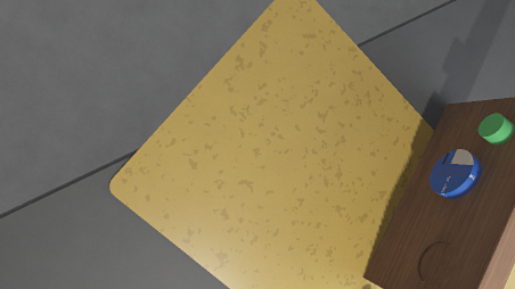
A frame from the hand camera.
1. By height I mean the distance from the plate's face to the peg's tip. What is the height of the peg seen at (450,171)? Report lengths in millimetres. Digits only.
11
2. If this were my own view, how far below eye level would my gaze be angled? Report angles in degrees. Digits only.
71
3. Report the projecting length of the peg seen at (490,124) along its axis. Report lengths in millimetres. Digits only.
14
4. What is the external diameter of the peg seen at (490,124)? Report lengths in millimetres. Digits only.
24
